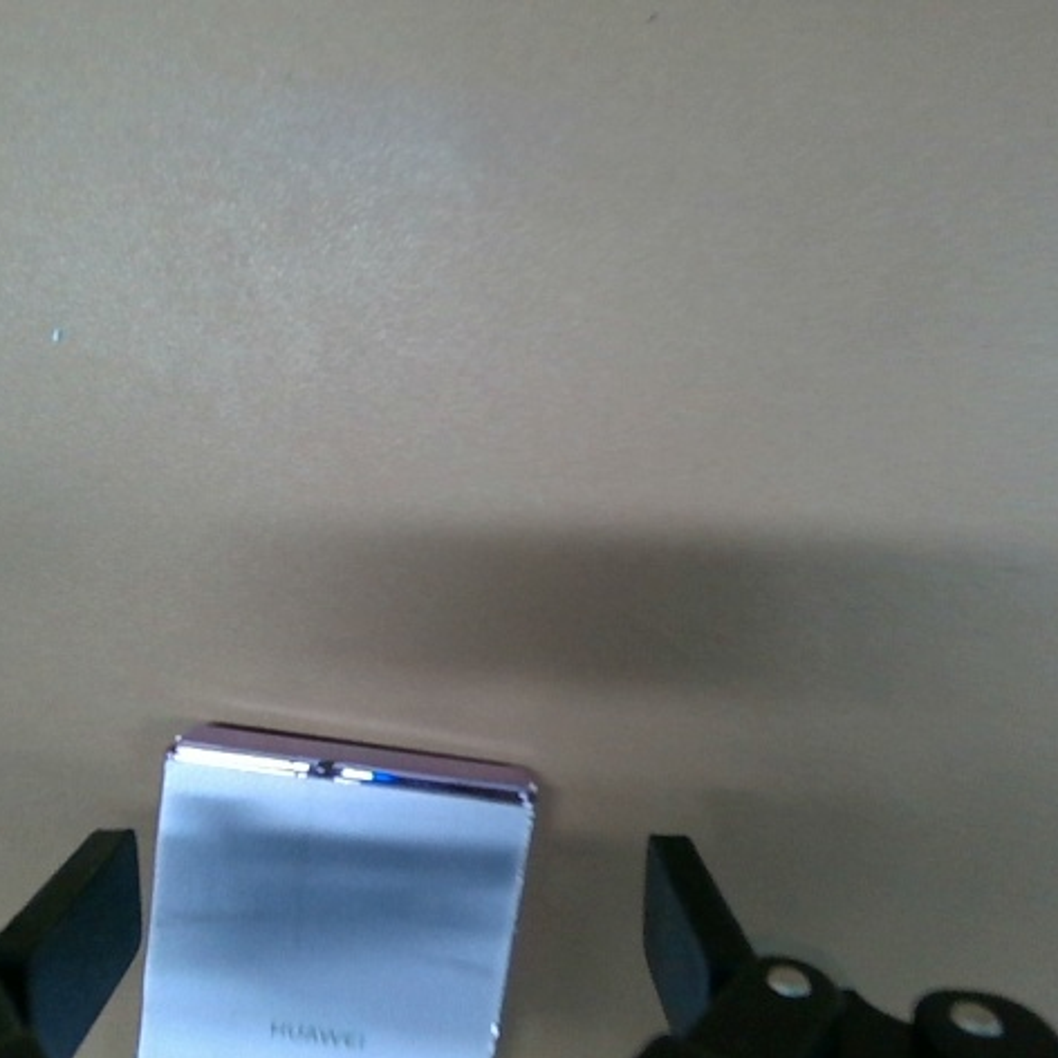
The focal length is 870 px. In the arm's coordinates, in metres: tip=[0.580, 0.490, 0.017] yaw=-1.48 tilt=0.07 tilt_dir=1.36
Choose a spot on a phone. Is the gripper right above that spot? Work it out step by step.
Phone: at (341, 879)
Spot straight below the gripper: (404, 843)
Offset right in the image ≈ -0.012 m
Offset up in the image ≈ -0.008 m
Image right, in the arm's axes = (cos(yaw), sin(yaw)) = (cos(-1.48), sin(-1.48)) = (0.091, -0.996)
Image up, in the arm's axes = (-sin(yaw), cos(yaw)) = (0.996, 0.091)
Move = offset right · image right + offset up · image up = -0.012 · (0.091, -0.996) + (-0.008) · (0.996, 0.091) = (-0.009, 0.011) m
New position = tip + move = (0.580, 0.490) + (-0.009, 0.011) = (0.571, 0.501) m
Length of the move = √((-0.009)² + 0.011²) = 0.014 m
Lined up (within 0.02 m)? 0.014 < 0.02, so yes
